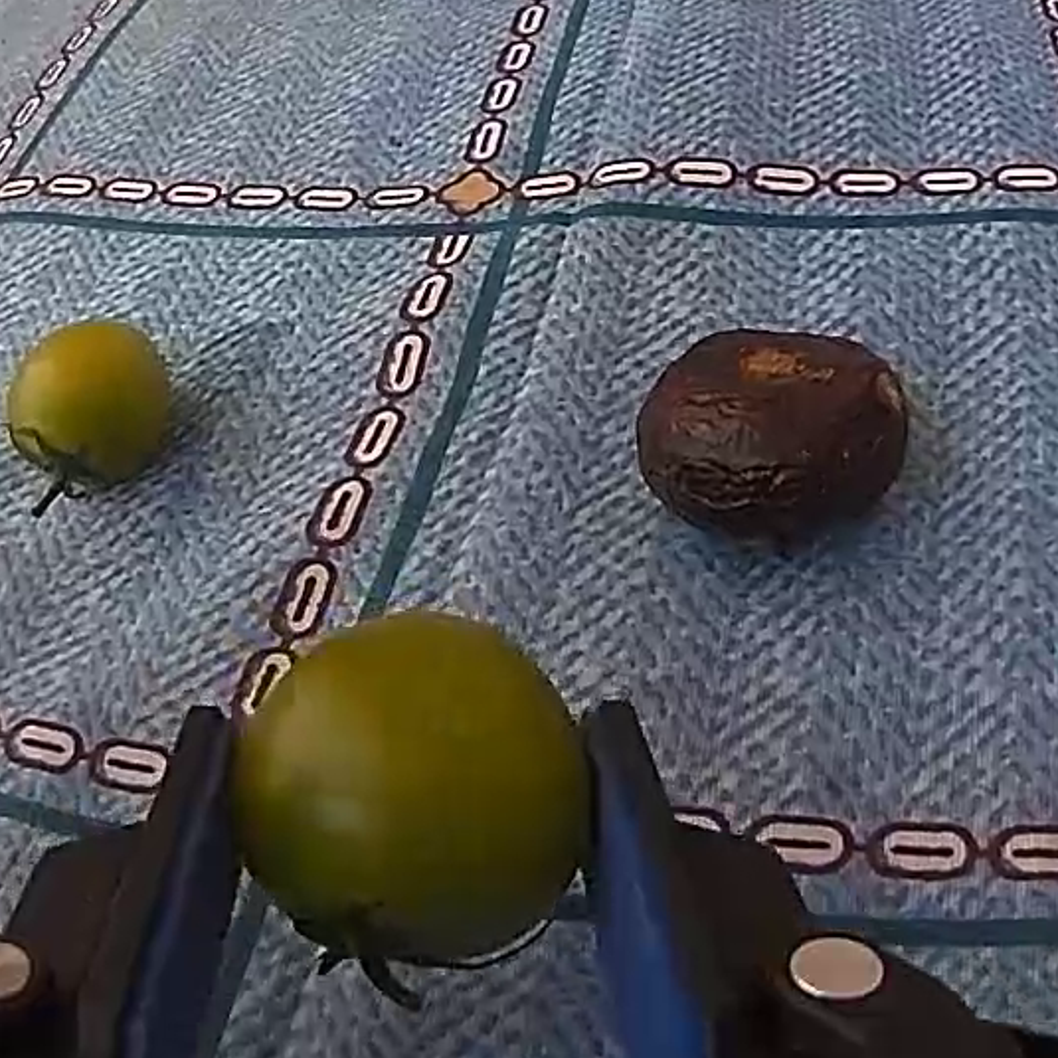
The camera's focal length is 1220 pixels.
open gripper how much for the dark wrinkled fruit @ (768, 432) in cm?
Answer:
3.7
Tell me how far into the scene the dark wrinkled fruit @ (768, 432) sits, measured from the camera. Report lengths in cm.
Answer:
15.6
